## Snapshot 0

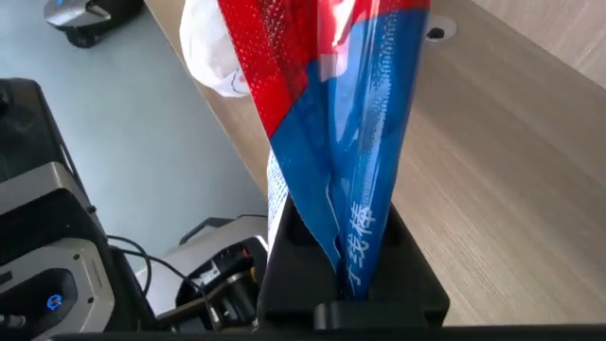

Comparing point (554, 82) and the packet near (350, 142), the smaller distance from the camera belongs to the packet near (350, 142).
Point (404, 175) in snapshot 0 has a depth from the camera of forty-six centimetres.
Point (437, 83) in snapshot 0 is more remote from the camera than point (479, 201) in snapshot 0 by eight centimetres.
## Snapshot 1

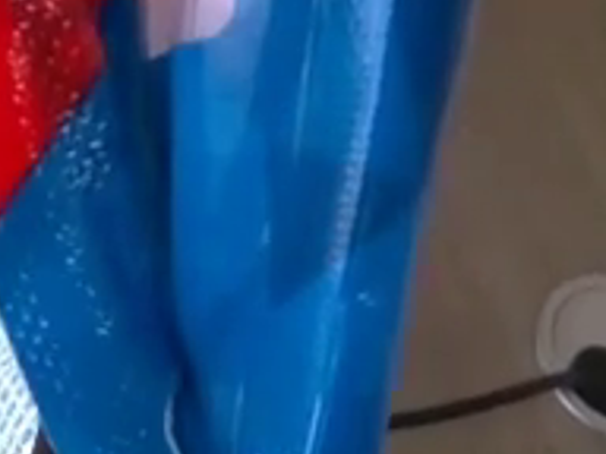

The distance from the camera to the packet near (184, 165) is seven centimetres.
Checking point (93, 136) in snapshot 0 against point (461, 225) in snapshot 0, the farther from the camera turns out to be point (93, 136) in snapshot 0.
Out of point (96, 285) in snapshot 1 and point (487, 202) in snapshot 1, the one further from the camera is point (487, 202) in snapshot 1.
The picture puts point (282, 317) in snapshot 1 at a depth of six centimetres.
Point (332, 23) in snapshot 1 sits six centimetres from the camera.
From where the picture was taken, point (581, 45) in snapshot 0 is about forty-two centimetres away.
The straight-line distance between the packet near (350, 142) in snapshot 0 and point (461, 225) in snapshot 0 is forty-one centimetres.
